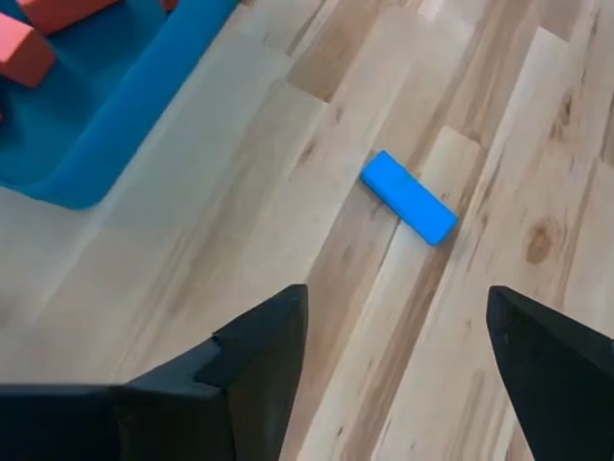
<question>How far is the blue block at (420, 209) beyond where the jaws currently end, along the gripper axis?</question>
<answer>That'd be 190 mm.</answer>
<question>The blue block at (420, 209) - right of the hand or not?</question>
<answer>yes</answer>
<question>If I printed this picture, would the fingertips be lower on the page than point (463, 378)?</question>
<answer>No.</answer>
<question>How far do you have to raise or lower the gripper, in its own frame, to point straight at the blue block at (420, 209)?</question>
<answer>It's 29 mm down.</answer>
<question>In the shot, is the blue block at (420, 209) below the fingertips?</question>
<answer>No.</answer>
